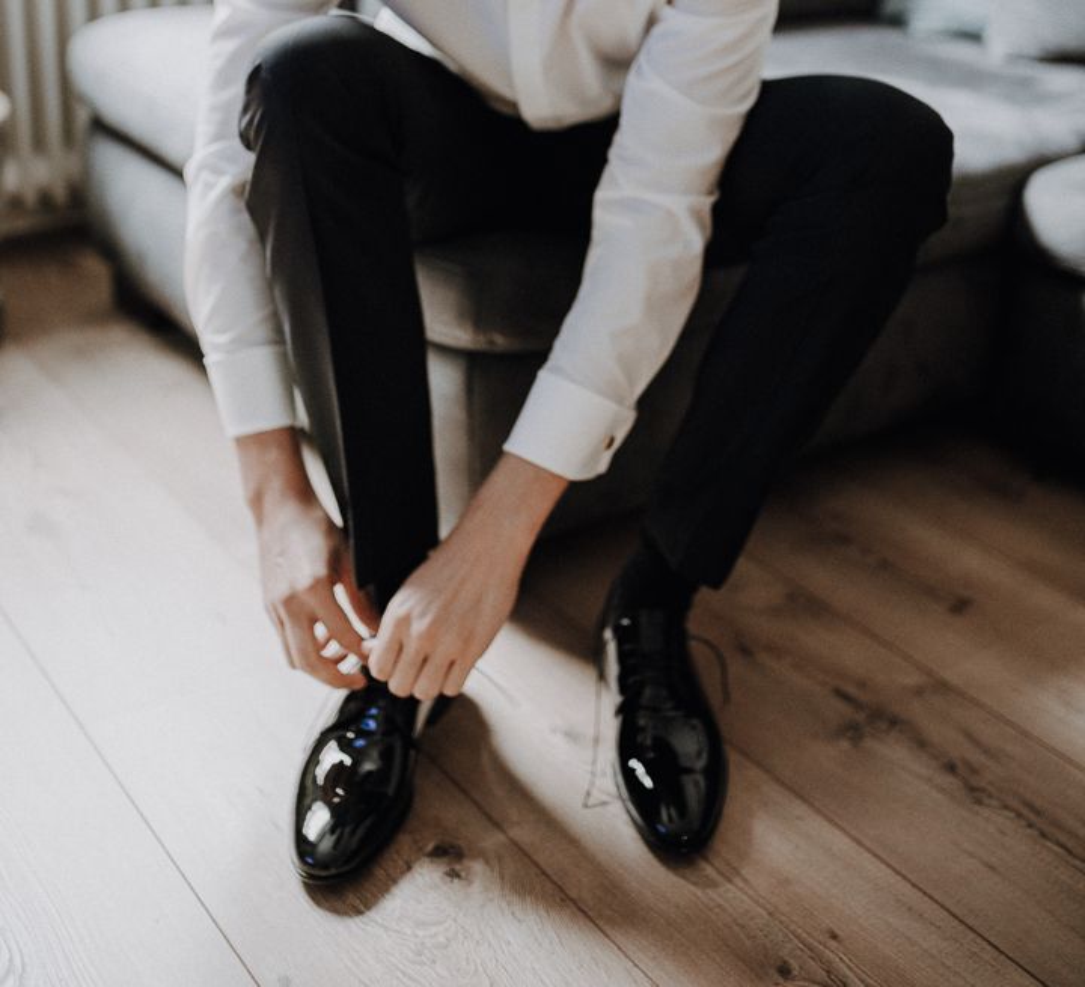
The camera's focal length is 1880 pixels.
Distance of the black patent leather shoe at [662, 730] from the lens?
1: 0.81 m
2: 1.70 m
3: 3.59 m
2
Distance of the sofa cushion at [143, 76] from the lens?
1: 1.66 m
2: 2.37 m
2
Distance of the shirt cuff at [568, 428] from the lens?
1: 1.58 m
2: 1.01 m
1
